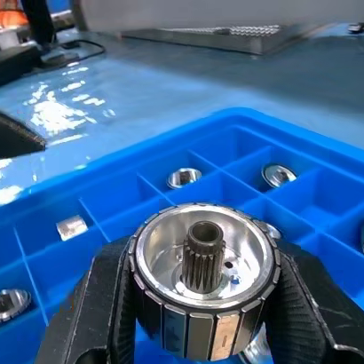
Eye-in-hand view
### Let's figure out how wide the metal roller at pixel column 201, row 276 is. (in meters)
Somewhere near 0.031 m.

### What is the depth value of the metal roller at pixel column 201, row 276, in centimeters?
Around 7.6 cm.

